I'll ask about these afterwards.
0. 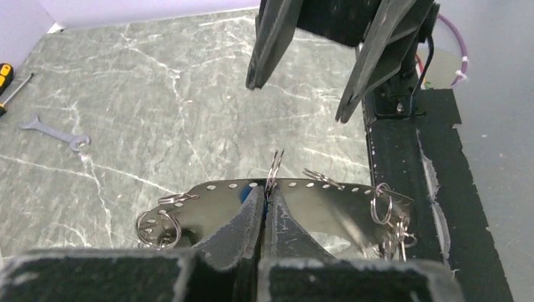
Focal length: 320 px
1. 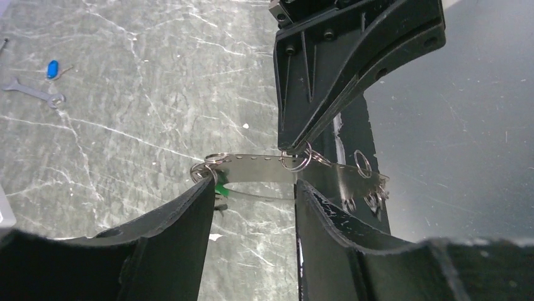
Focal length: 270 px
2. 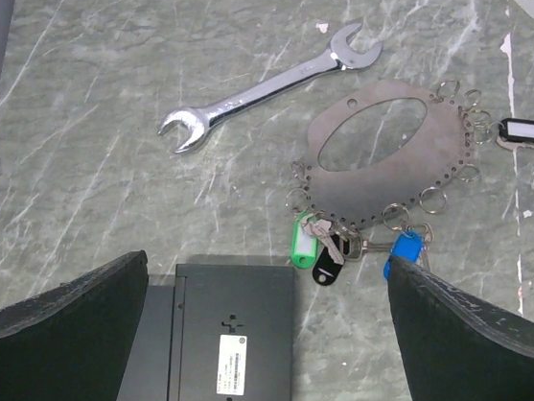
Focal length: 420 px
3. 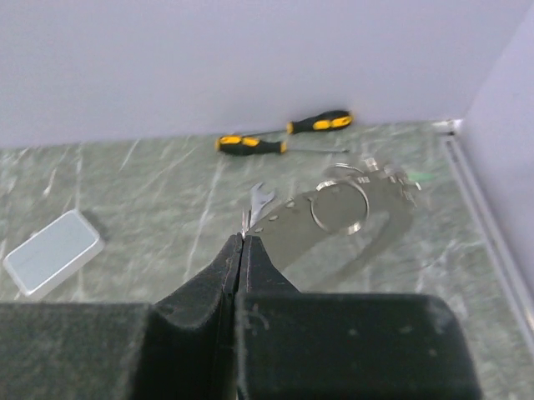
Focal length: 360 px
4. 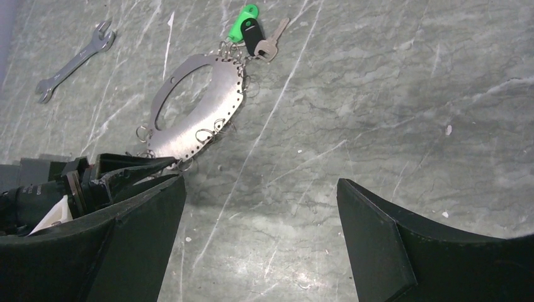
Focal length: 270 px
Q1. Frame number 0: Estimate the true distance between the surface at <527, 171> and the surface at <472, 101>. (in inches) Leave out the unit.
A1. 4.7

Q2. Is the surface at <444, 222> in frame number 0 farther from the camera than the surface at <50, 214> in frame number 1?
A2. no

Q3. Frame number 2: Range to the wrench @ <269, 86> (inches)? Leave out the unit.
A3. 15.7

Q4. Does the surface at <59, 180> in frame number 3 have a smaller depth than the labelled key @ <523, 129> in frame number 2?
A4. no

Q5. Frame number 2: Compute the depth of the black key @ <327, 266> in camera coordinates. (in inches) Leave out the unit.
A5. 14.2

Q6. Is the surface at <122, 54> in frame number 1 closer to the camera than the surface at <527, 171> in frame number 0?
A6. no

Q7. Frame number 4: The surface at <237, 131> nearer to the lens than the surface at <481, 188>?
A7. no

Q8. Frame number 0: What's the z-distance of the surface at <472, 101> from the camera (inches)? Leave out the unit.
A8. 17.1

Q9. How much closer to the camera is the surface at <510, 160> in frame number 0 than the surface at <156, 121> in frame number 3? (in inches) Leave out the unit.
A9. 7.1

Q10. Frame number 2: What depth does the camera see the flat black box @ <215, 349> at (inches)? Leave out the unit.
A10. 13.1

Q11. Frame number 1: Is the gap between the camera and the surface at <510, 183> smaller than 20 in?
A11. yes

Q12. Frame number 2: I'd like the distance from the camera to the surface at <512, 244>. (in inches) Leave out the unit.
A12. 13.8

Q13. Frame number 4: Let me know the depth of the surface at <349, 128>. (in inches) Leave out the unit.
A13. 10.1

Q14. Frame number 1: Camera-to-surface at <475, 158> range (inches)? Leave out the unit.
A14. 14.5

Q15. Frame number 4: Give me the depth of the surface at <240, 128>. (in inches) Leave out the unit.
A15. 12.2

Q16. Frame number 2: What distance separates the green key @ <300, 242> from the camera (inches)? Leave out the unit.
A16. 14.5

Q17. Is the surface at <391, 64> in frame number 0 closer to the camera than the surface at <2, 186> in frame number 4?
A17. yes

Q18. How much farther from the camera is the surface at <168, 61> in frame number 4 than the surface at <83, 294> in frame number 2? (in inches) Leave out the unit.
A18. 10.7

